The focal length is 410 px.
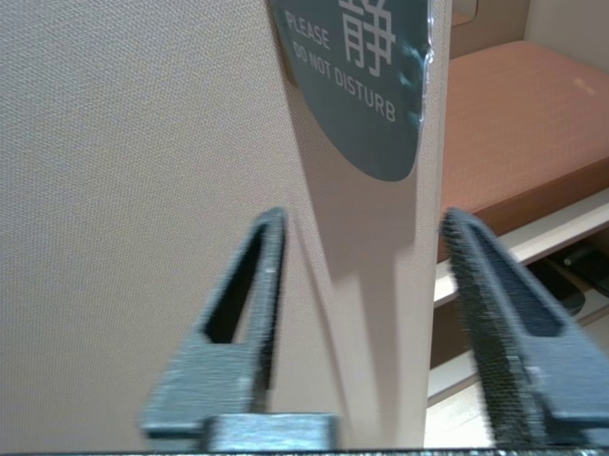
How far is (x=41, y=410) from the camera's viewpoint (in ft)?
0.903

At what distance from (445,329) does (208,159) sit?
83.7 cm

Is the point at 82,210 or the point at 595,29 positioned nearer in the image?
the point at 82,210

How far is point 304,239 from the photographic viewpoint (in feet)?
0.928

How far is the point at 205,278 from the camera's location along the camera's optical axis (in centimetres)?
26.8

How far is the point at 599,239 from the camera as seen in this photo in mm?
942

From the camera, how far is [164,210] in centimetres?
22.9

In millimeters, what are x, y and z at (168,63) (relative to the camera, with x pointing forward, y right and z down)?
(188, -60, -73)

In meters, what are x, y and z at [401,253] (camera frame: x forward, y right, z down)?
(0.338, 0.081, 0.021)

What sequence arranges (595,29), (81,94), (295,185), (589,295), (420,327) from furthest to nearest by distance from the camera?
1. (589,295)
2. (595,29)
3. (420,327)
4. (295,185)
5. (81,94)

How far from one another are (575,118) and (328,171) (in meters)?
0.638

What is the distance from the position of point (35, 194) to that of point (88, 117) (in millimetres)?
45

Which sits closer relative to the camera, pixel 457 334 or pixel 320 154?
pixel 320 154

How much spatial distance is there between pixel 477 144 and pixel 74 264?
626mm

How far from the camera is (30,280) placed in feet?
0.727

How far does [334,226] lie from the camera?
0.947 ft

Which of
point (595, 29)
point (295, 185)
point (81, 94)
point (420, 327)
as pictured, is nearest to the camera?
point (81, 94)

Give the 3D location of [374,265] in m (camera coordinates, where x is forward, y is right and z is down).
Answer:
(0.332, 0.057, 0.031)

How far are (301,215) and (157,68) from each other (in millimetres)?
122

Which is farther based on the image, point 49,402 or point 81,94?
point 49,402

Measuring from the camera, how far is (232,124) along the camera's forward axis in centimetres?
21.6

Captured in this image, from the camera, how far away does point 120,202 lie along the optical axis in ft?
0.711

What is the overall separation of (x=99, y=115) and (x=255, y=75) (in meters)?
0.073
